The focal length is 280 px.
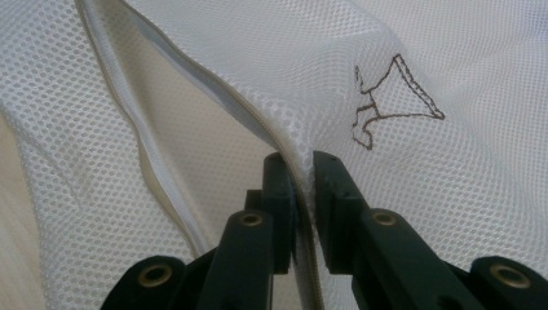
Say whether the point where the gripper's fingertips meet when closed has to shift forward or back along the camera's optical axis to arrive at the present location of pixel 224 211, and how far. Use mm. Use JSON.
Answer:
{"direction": "forward", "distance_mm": 54}

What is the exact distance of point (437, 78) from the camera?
0.239 meters

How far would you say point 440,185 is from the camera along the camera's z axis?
0.618ft

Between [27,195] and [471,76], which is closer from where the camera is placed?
[27,195]

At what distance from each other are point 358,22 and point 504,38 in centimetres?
16.1

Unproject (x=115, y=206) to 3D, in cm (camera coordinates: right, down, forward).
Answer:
(-9.1, 3.0, 16.1)

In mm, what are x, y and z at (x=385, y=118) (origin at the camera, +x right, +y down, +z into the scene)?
(81, -26, 203)

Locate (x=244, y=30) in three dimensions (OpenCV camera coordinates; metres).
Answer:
(-0.023, -0.098, 0.221)

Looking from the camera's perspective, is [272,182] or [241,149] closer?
[272,182]

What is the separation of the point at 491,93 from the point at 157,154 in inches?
10.87

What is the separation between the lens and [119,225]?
0.159m

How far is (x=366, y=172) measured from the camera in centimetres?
19.0

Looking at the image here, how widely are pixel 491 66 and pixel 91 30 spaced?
12.75 inches

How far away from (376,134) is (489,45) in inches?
6.71

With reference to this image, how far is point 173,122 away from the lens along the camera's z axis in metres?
0.184

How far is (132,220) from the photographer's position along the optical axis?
16.1 cm

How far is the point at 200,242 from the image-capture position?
0.527 ft

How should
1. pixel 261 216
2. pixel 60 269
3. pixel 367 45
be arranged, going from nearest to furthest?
1. pixel 261 216
2. pixel 60 269
3. pixel 367 45

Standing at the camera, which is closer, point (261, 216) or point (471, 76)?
point (261, 216)

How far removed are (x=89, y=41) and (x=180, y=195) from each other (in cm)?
11.4

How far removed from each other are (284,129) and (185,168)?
0.313ft

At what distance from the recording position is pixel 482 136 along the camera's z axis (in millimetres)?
224

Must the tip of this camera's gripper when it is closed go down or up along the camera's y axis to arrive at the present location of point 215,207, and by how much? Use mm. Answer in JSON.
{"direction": "down", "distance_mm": 25}

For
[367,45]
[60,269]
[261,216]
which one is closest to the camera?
[261,216]

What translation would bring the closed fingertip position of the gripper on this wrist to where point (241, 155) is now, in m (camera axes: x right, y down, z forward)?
(-0.030, -0.006, 0.068)

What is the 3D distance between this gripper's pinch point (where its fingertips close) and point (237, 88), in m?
0.043

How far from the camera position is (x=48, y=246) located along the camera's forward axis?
153mm
